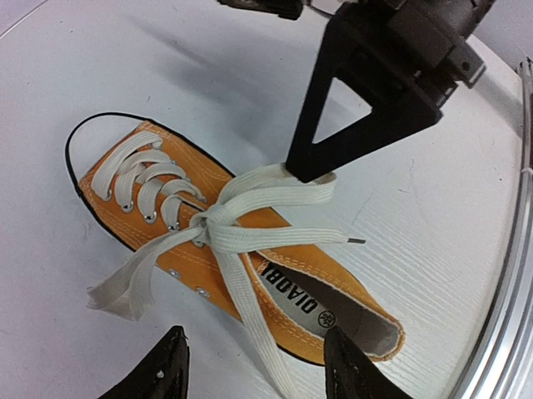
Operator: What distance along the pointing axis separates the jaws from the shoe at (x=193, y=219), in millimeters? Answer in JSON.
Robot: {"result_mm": 43}
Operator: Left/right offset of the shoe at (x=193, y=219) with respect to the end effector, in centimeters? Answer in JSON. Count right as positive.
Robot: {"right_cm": -3}
